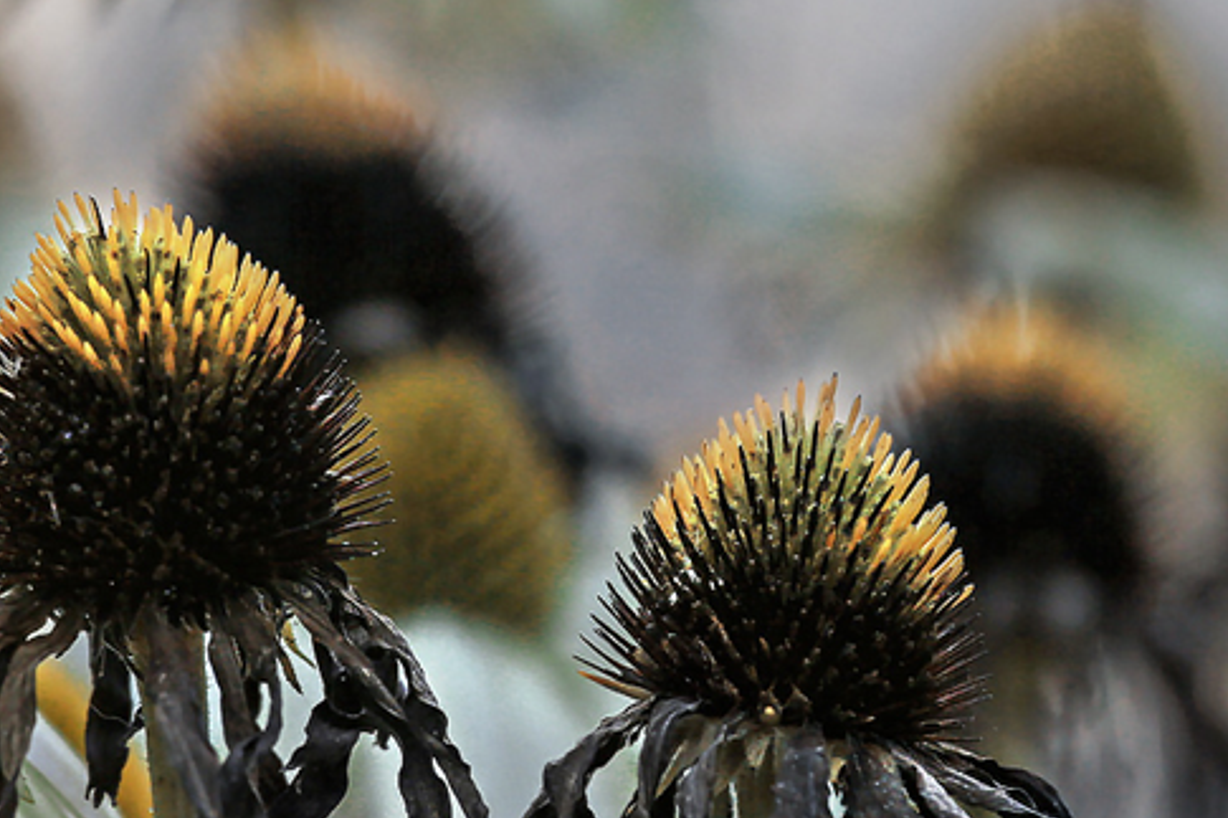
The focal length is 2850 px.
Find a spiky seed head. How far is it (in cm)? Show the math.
Position in the image: (158, 424)
Edge pixels: (24, 277), (297, 581)
Span in pixels = sqrt((297 - 24)**2 + (581 - 277)**2) = 409 px
Physical span ~ 3.1 cm
Distance = focal length * physical span / span in pixels = 2850 * 3.1 / 409 = 21.6 cm
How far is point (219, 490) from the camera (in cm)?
21.7
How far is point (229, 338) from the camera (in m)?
0.222
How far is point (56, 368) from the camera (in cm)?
21.9
